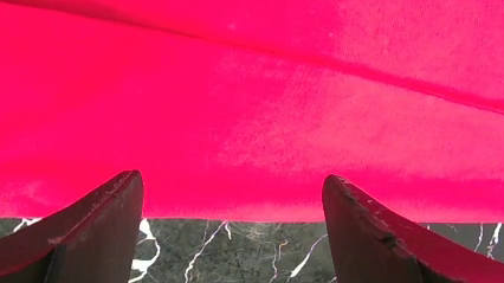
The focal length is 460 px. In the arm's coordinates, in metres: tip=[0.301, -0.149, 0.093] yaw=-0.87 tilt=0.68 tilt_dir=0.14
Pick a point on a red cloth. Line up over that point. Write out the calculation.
Red cloth: pixel (240, 20)
Spot straight below the gripper: (168, 122)
Gap right in the picture ≈ 0.037 m
Gap up in the picture ≈ 0.046 m
Picture right, in the arm's axes = (cos(yaw), sin(yaw)) = (cos(-0.87), sin(-0.87)) = (0.645, -0.764)
Picture up, in the arm's axes = (-sin(yaw), cos(yaw)) = (0.764, 0.645)
Move = gap right × picture right + gap up × picture up = 0.037 × (0.645, -0.764) + 0.046 × (0.764, 0.645) = (0.059, 0.001) m
Target = tip + move = (0.301, -0.149) + (0.059, 0.001) = (0.360, -0.148) m
Length of the move = √(0.059² + 0.001²) = 0.059 m
Lined up before moving (within 0.02 m)? 0.059 ≥ 0.02, so no
